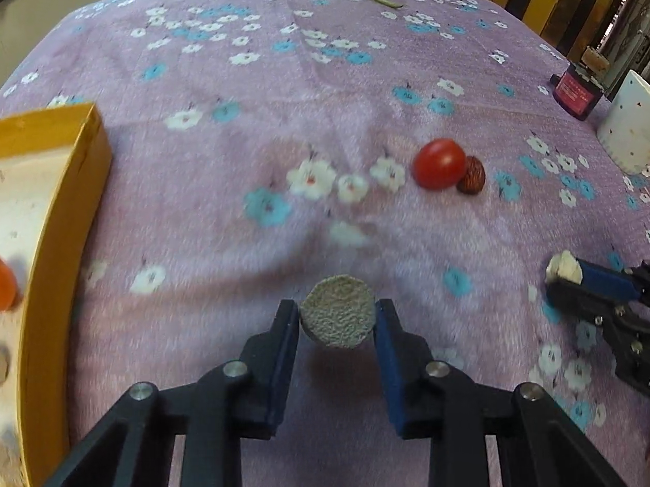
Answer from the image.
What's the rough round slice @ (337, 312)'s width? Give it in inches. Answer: 1.0 in, roughly.
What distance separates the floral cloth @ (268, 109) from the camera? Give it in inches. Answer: The camera is 8.0 in from the floral cloth @ (268, 109).
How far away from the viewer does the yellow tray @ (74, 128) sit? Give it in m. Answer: Somewhere near 0.148 m.
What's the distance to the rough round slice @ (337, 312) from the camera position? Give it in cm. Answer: Close to 11.3 cm.
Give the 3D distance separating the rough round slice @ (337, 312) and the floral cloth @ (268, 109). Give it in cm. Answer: Somewhere around 15.1 cm.
